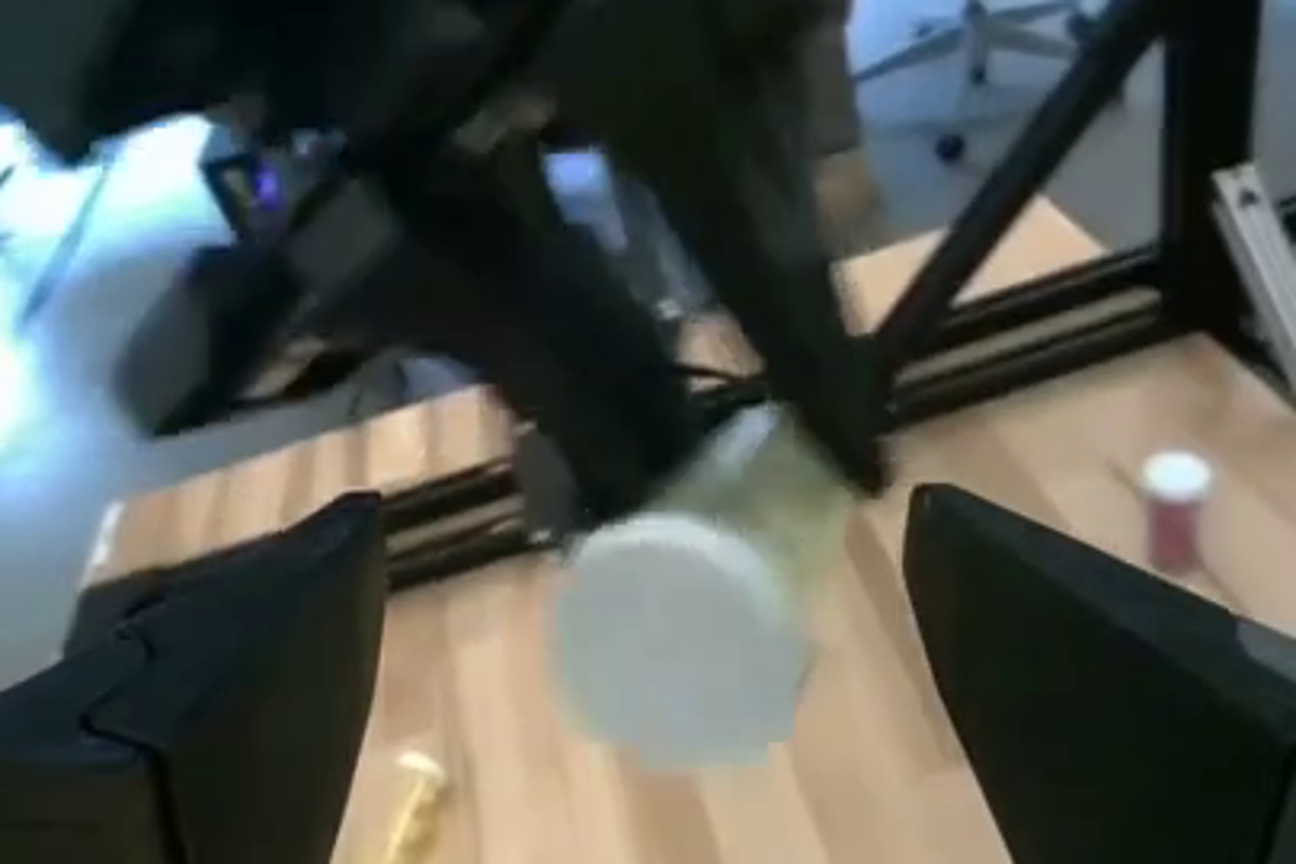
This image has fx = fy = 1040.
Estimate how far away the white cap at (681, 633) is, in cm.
10.3
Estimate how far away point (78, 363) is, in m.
2.933
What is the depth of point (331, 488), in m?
0.758
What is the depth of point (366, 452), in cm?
77.6
